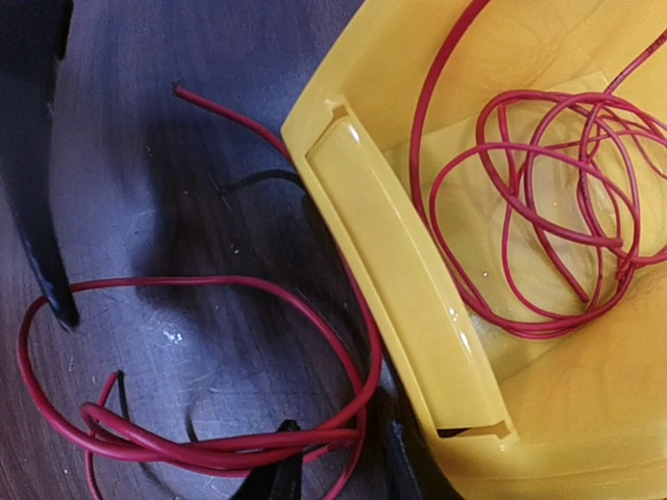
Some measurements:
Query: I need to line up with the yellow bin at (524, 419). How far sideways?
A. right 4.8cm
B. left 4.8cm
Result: A
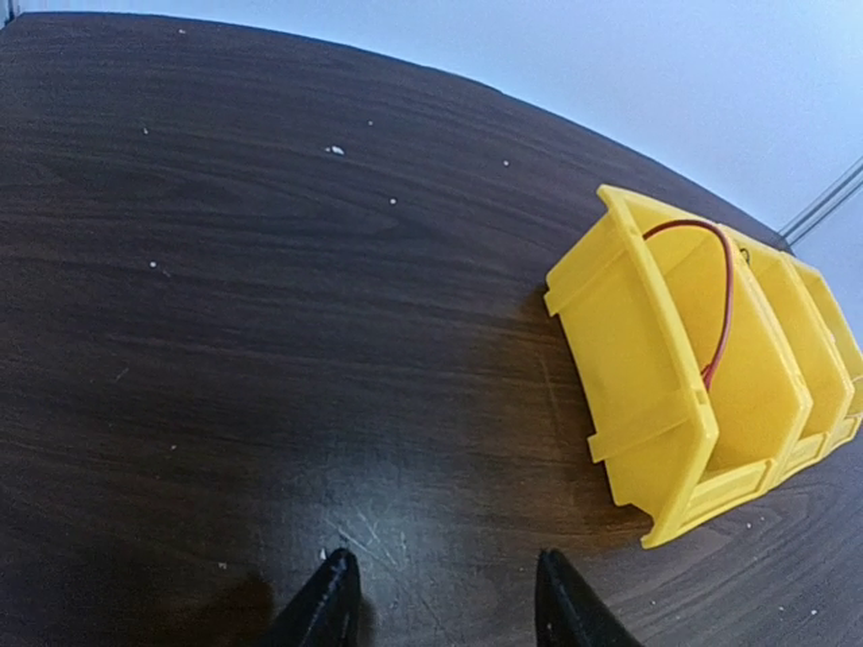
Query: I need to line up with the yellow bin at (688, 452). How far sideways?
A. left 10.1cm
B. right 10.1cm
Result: B
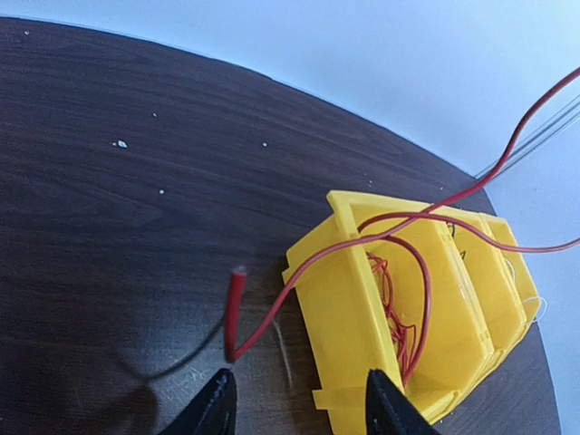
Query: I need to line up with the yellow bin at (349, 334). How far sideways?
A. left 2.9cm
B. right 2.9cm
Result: B
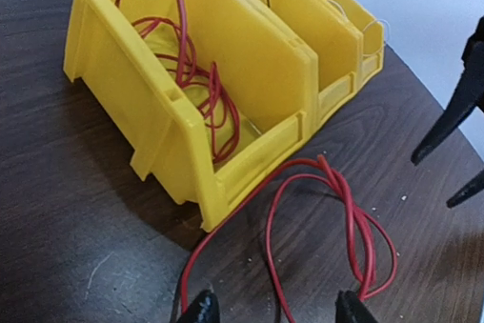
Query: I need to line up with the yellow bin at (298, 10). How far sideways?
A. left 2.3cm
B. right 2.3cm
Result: B
